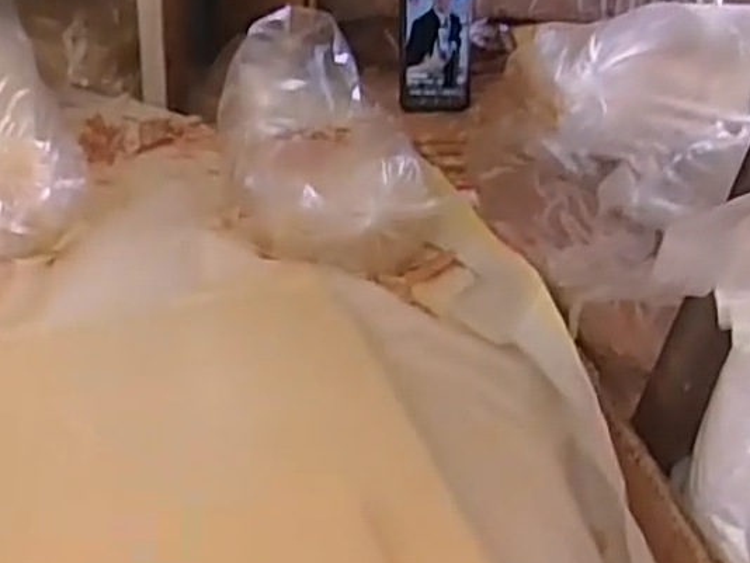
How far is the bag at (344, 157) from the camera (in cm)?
78.5
